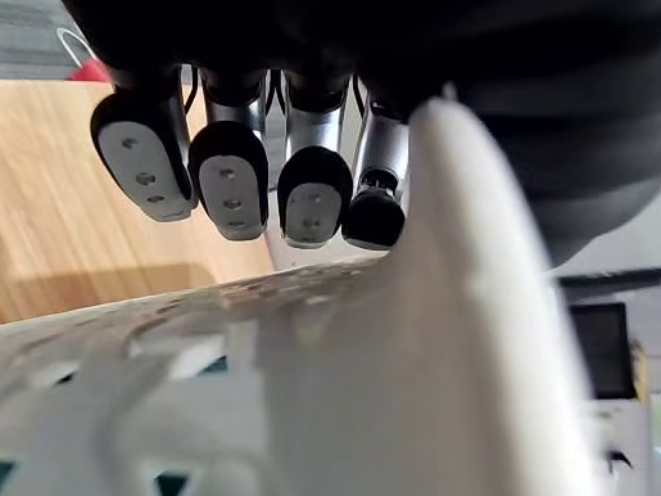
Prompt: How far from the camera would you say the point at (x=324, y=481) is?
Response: Around 49 mm.

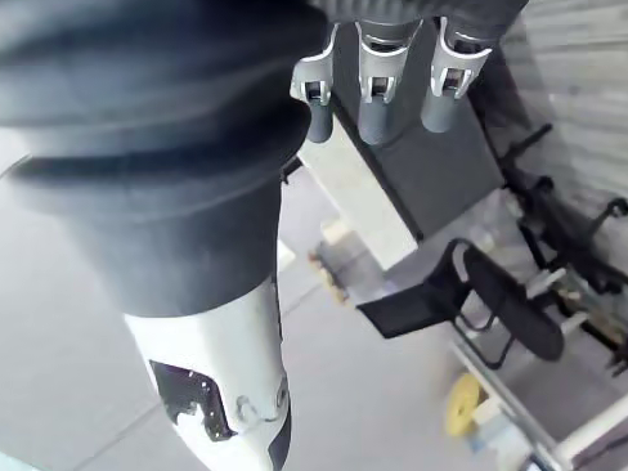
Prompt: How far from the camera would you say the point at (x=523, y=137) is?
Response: Around 1441 mm.

